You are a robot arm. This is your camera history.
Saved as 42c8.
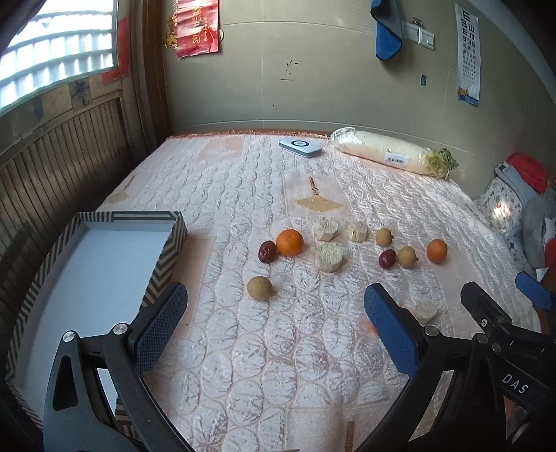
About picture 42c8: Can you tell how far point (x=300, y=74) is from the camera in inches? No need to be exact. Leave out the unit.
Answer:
24
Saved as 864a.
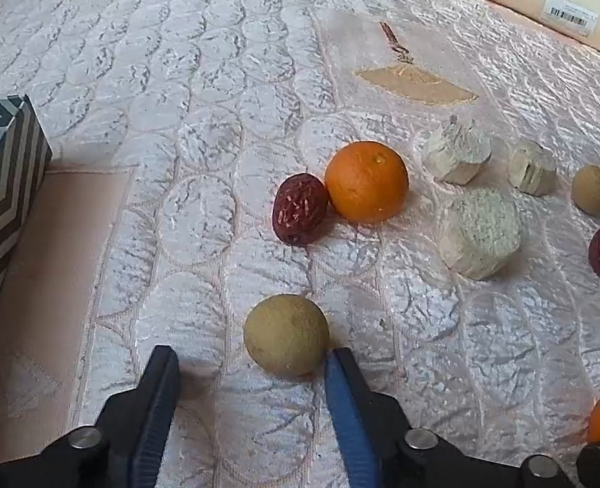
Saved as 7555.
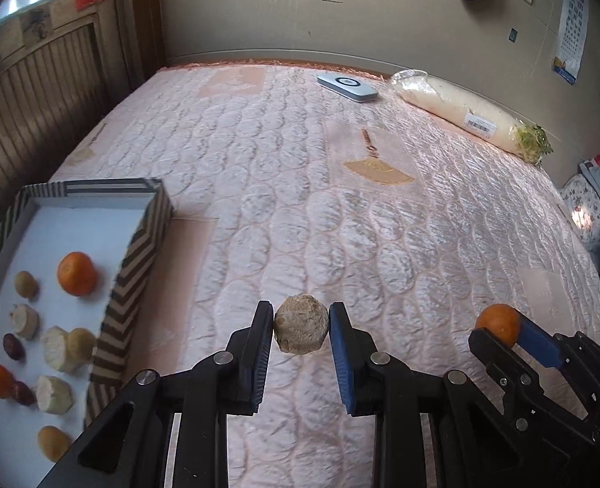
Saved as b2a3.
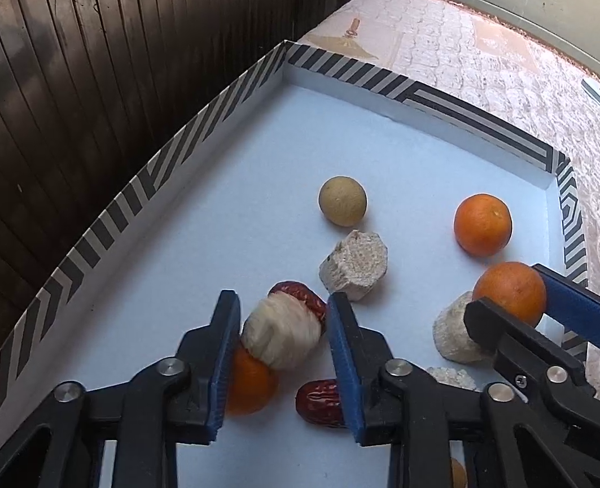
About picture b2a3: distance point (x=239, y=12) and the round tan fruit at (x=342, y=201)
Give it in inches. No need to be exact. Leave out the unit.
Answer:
14
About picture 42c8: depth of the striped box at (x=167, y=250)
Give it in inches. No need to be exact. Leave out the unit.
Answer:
8
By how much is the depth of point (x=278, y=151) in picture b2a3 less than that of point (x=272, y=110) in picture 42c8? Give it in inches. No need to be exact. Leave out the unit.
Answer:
20
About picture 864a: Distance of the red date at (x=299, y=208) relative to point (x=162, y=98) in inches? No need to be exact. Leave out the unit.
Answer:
4
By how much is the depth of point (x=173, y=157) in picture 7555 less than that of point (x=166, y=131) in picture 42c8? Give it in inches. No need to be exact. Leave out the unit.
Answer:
18
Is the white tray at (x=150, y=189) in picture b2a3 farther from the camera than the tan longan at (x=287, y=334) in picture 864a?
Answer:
Yes
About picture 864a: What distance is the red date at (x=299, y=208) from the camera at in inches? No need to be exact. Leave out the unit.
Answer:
6
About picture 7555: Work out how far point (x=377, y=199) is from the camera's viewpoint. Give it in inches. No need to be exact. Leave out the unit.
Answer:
9
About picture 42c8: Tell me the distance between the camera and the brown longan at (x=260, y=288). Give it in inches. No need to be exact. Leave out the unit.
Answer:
8
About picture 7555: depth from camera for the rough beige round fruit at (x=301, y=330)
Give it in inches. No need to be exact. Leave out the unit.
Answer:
4
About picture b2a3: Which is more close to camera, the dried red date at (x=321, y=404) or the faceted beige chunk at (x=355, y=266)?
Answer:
dried red date
